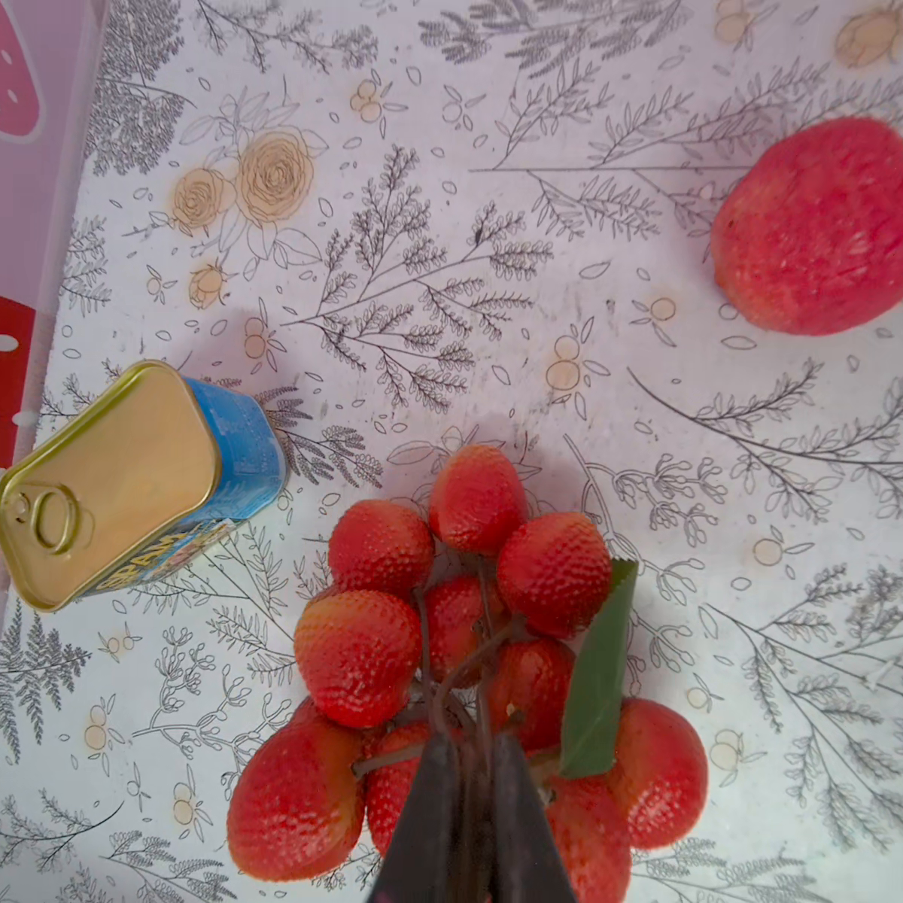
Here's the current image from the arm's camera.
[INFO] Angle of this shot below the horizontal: 73 degrees
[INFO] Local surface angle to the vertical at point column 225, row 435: 3 degrees
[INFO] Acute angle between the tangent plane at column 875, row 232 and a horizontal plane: 13 degrees
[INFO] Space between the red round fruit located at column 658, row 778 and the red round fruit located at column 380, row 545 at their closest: 6.9 cm
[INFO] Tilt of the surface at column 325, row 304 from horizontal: 0 degrees
